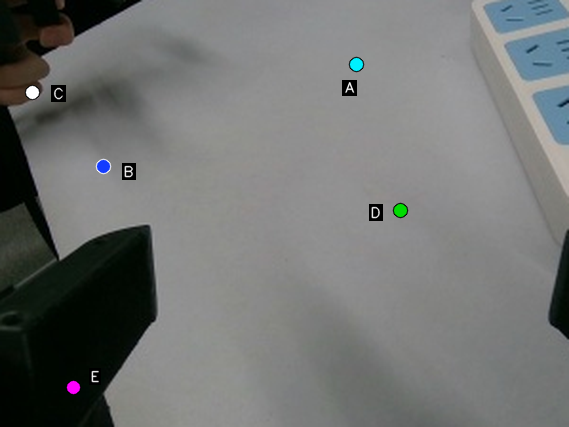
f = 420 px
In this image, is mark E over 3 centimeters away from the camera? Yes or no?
Yes.

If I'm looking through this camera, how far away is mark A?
Around 27.8 centimeters.

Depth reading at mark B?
Around 30.5 centimeters.

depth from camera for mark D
Around 19.1 centimeters.

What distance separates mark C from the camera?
Around 32.5 centimeters.

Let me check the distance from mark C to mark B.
Around 8.8 centimeters.

